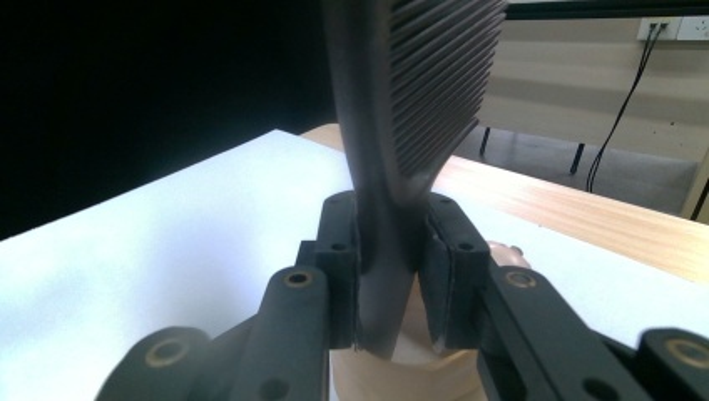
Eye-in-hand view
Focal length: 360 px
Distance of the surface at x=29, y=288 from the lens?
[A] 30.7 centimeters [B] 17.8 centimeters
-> [A] 30.7 centimeters
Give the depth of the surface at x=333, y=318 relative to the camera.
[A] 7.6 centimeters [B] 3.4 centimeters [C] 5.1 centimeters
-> [A] 7.6 centimeters
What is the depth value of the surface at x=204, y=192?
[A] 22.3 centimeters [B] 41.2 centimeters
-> [B] 41.2 centimeters
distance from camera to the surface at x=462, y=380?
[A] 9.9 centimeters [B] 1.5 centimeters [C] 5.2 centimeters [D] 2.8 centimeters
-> [A] 9.9 centimeters
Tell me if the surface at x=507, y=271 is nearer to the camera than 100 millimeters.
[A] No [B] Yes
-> [B] Yes
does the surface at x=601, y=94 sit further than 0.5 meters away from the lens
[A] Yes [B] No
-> [A] Yes
